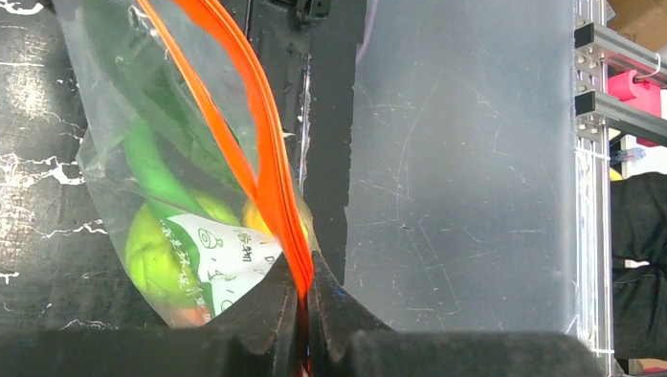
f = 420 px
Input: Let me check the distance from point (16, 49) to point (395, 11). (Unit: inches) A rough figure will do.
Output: 15 in
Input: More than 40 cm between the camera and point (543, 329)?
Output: Yes
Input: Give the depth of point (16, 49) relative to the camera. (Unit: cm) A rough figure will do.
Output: 30 cm
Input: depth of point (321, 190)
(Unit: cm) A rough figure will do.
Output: 41 cm
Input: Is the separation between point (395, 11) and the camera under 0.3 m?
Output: No
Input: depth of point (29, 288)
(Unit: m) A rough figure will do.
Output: 0.28 m
